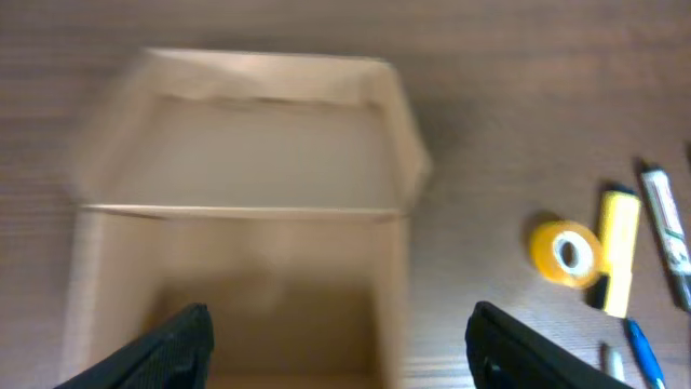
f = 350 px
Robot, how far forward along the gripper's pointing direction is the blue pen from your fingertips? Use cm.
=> 14.7 cm
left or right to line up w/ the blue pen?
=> Right
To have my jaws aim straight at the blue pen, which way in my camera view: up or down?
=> Down
